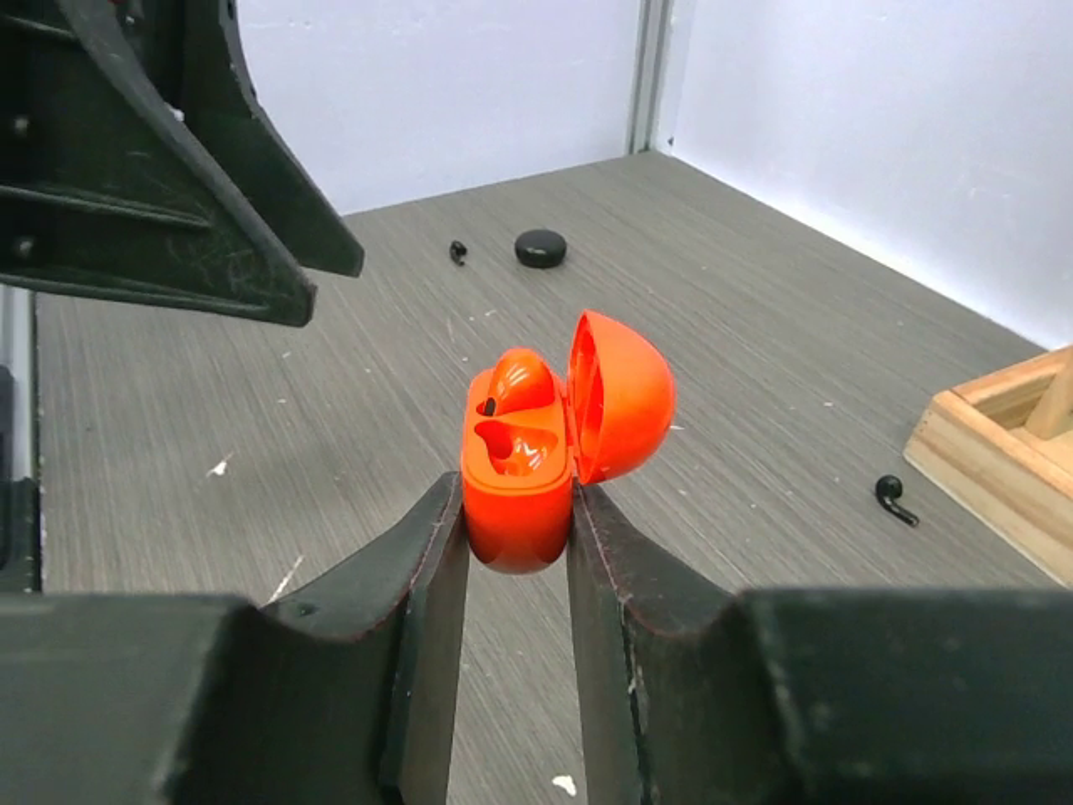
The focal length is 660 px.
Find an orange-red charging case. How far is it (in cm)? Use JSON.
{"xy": [606, 420], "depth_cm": 11.3}
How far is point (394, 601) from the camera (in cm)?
7.7
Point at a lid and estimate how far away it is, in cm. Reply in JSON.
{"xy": [621, 381], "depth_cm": 11.5}
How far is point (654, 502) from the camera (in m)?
0.397
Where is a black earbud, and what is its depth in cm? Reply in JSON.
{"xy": [889, 487], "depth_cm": 39.1}
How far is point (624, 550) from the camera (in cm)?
9.7
